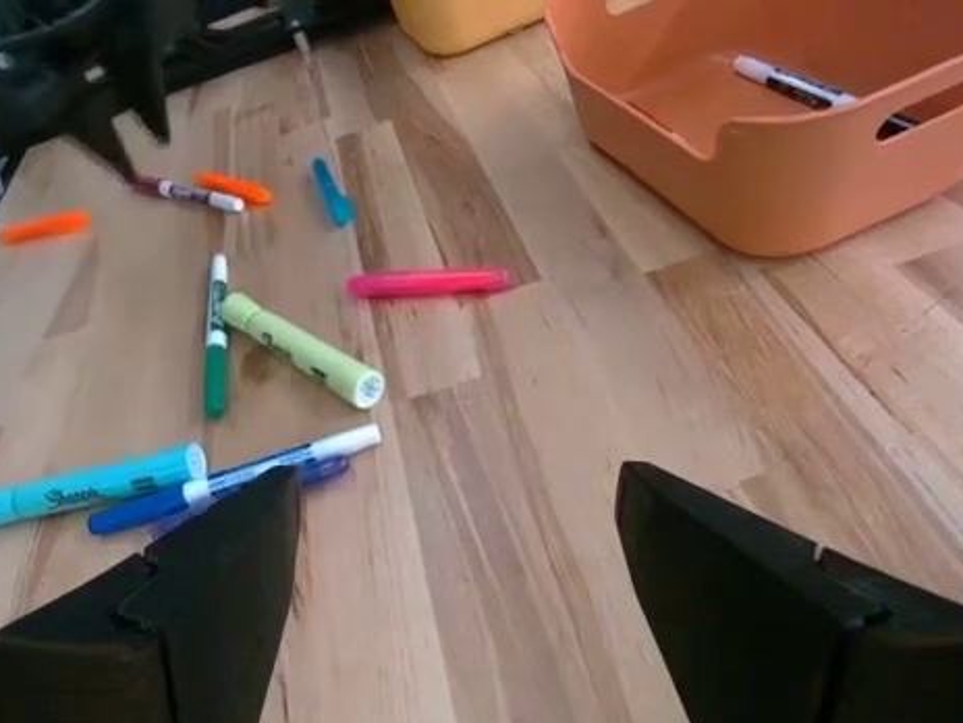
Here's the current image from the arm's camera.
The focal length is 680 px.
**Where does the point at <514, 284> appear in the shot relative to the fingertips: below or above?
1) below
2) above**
2

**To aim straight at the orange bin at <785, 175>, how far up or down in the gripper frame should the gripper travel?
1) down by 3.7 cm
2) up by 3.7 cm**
2

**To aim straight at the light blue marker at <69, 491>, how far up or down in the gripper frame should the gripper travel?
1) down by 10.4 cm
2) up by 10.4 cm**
1

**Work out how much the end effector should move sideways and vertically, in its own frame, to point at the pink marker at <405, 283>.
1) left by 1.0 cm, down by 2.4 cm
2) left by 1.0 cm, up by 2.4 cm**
1

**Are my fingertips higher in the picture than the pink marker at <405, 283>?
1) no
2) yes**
1

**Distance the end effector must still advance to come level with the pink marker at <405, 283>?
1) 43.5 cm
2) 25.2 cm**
2

